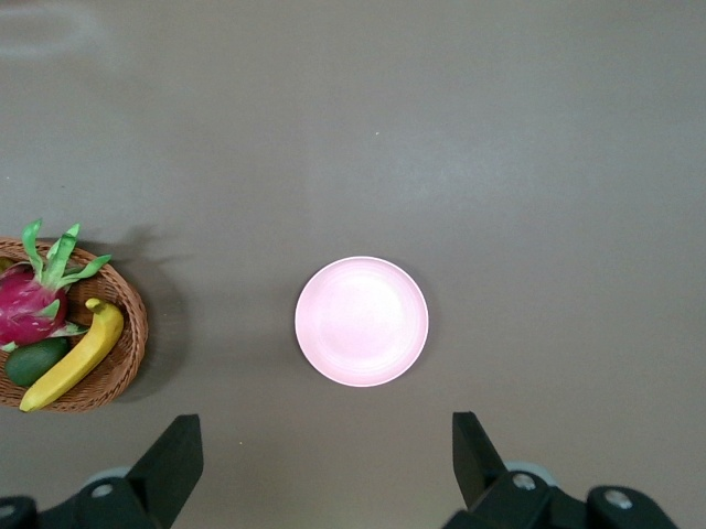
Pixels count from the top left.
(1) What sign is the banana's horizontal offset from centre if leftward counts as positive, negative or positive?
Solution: positive
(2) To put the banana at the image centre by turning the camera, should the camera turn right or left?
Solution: left
